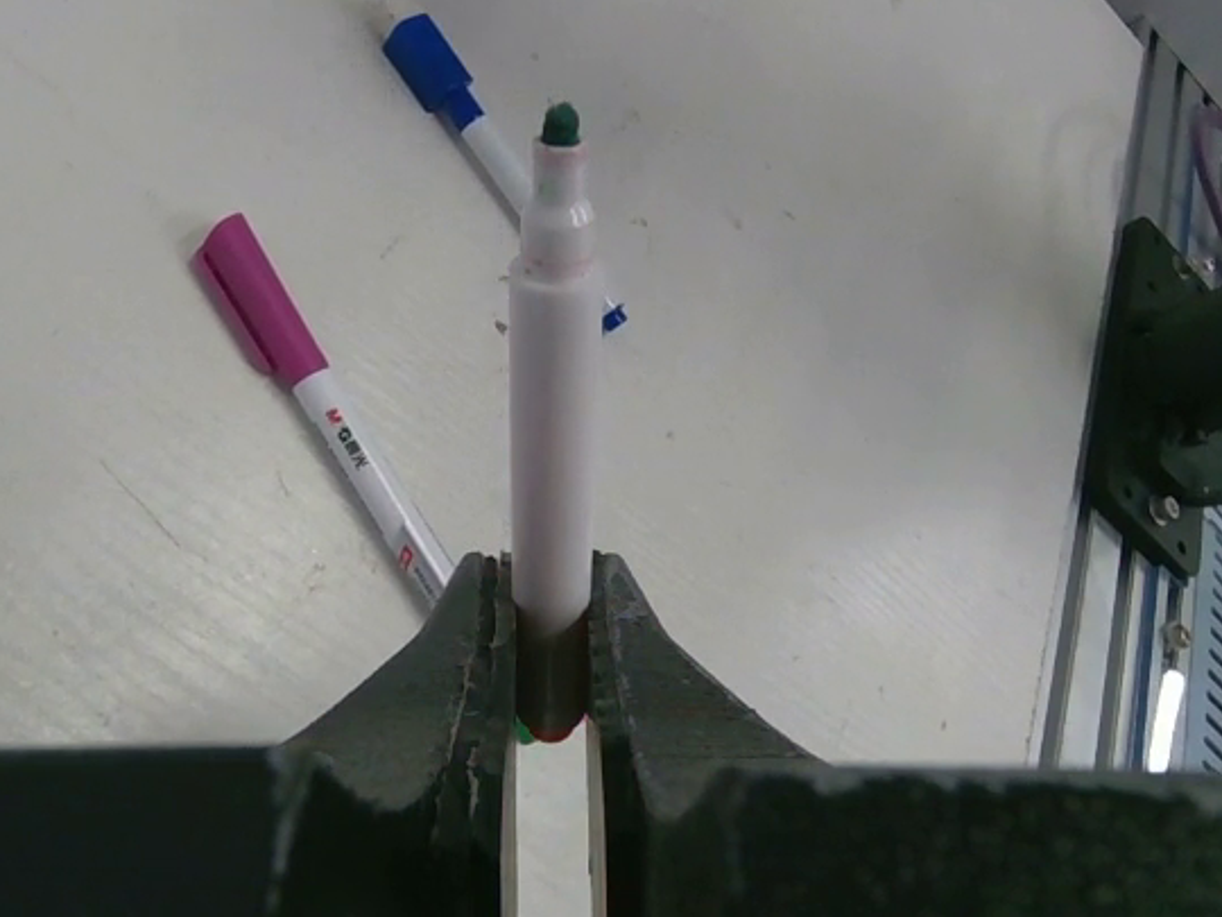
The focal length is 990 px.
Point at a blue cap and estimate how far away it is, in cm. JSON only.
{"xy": [419, 53], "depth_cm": 27.4}
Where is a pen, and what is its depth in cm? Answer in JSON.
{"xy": [259, 313], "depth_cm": 22.6}
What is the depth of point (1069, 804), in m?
0.033
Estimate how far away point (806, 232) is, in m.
0.360
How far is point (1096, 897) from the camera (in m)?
0.031
